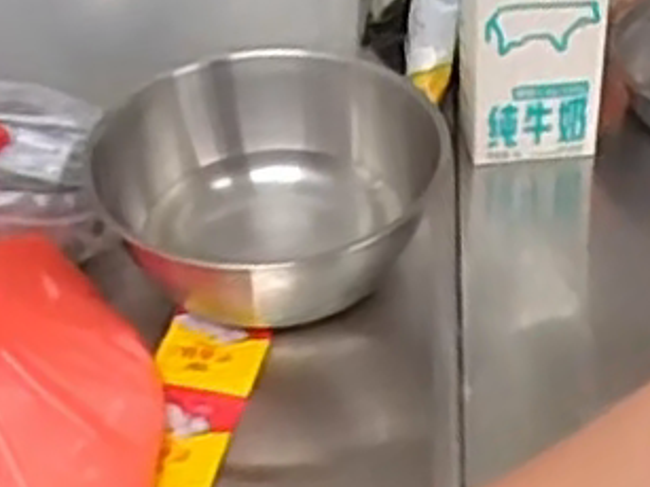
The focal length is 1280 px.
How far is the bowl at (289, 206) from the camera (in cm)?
81.6
